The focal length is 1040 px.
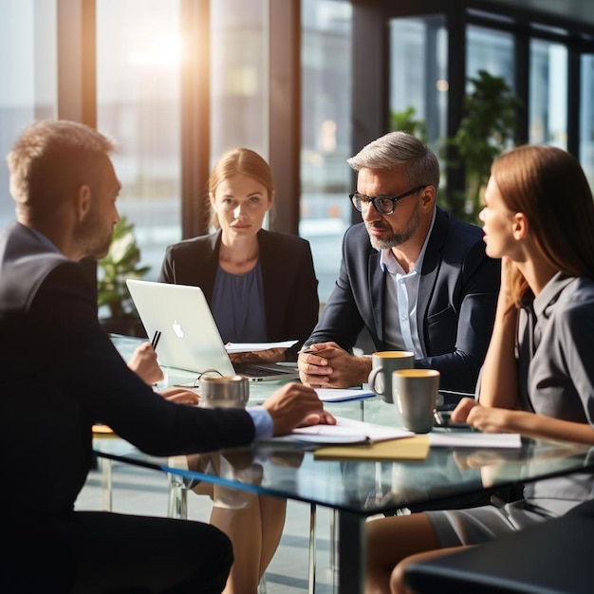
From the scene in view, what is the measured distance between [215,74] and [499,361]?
3860mm

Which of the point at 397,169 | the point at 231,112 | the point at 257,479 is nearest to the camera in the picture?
the point at 257,479

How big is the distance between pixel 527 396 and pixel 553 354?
0.19 meters

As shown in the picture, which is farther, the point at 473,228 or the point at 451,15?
the point at 451,15

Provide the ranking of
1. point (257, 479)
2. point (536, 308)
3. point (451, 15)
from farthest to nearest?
point (451, 15)
point (536, 308)
point (257, 479)

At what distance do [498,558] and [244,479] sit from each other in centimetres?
47

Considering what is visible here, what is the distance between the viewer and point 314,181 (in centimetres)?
665

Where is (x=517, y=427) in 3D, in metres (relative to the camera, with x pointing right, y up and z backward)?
(0.42, -0.25, -2.00)

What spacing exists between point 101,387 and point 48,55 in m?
3.30

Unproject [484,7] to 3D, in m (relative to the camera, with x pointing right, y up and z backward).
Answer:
(1.55, 2.39, -8.62)

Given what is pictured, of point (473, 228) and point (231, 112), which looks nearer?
point (473, 228)

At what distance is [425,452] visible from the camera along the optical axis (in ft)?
6.21

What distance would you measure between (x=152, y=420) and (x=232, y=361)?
121cm

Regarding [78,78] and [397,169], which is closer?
[397,169]

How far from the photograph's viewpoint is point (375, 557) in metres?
2.10

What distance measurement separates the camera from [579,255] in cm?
206

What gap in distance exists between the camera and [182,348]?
111 inches

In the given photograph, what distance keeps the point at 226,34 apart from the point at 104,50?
2.95ft

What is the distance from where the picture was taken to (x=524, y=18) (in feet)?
31.3

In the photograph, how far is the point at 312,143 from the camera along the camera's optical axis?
6645 mm

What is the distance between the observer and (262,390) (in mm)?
2627

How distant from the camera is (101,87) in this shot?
5.10 metres

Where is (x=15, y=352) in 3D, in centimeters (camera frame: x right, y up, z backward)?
(-48, -9, -177)
